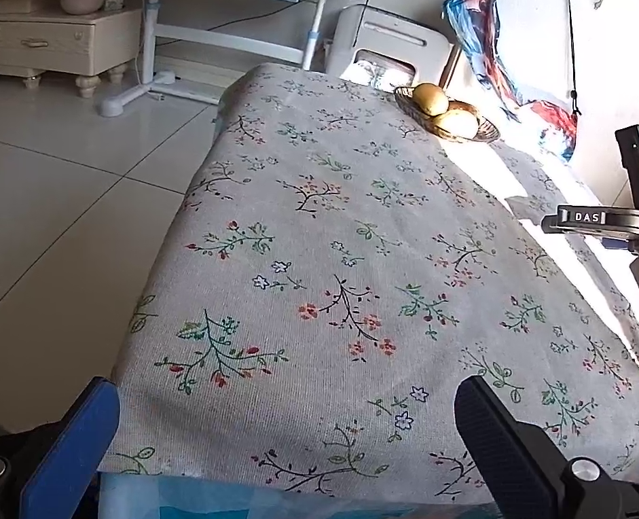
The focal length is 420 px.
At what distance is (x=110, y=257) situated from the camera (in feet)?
2.474

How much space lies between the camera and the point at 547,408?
0.658 ft

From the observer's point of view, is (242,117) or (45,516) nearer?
(45,516)

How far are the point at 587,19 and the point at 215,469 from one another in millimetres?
1436

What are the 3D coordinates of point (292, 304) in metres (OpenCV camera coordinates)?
(-0.014, 0.023, 0.212)

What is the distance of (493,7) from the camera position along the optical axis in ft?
3.207

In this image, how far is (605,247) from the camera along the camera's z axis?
0.385 m

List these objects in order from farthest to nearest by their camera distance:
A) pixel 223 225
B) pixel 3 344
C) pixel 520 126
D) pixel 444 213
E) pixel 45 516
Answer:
pixel 520 126, pixel 3 344, pixel 444 213, pixel 223 225, pixel 45 516

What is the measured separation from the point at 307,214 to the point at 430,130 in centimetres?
26.6

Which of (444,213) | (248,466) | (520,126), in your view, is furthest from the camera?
(520,126)

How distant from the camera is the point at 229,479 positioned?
0.551 feet

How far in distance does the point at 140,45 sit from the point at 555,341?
155.9cm

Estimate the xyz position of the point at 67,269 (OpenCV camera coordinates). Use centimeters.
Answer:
(-48.0, 1.8, 70.0)

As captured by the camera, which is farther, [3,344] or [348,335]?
[3,344]

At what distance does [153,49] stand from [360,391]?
148.6 cm

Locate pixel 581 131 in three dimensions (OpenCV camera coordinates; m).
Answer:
(0.897, -0.429, 1.174)

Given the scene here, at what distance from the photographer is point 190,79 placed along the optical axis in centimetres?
148.1

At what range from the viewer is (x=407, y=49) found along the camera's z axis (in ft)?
3.745

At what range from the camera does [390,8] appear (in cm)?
125.9

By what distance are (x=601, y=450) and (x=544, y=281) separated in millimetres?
146

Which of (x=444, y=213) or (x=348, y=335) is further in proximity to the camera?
(x=444, y=213)

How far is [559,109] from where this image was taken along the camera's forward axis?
1.109 metres

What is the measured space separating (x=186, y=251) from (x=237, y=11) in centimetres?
142.6
